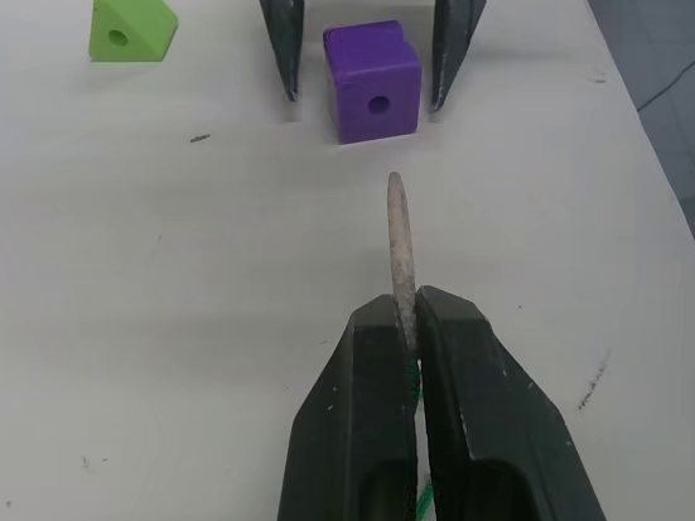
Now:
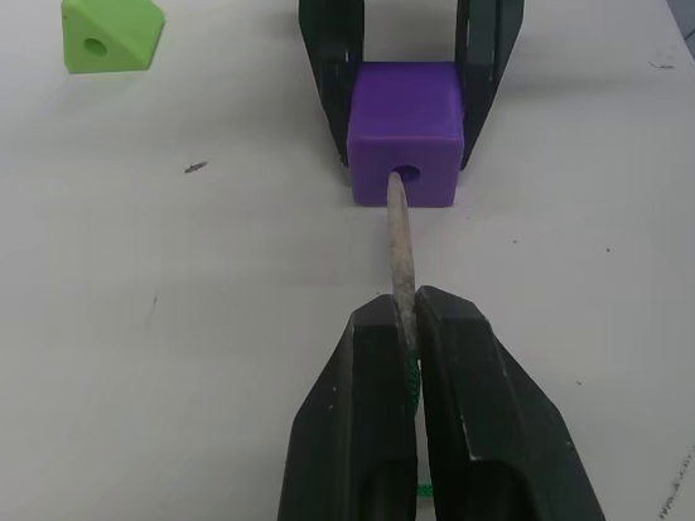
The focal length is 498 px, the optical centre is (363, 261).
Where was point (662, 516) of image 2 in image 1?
[581, 408]
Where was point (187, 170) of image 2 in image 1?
[192, 140]
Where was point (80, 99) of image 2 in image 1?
[98, 81]
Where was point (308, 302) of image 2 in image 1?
[293, 241]
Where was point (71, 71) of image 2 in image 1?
[96, 59]
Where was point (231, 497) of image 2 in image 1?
[219, 387]
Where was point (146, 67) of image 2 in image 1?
[161, 59]
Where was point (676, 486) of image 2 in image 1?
[593, 385]
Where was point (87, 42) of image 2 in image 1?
[112, 33]
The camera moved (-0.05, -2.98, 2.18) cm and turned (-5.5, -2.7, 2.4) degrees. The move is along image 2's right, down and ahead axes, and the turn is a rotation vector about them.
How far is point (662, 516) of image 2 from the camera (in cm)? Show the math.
Match in image 1: (581, 408)
Lens distortion: small
Corrected for the turn = (581, 408) rotated by (5.5, 2.7, -2.4) degrees = (609, 350)
Shift in y = 350 - 516 = -166 px
Pixels from centre = 350 - 261 = 89 px
Depth = (focal length * move down - pixels from centre * move ahead) / shift = (498 * (-2.98) - 89 * 2.18) / (-166) = (-1484.04 - 194.02) / (-166) = -1678.06 / (-166) = 10.1 cm
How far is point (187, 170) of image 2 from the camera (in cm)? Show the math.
Match in image 1: (192, 140)
Lens distortion: small
Corrected for the turn = (192, 140) rotated by (5.5, 2.7, -2.4) degrees = (208, 97)
Shift in y = 97 - 170 = -73 px
Pixels from centre = 97 - 261 = -164 px
Depth = (focal length * move down - pixels from centre * move ahead) / shift = (498 * (-2.98) - (-164) * 2.18) / (-73) = (-1484.04 - (-357.52)) / (-73) = -1126.52 / (-73) = 15.4 cm
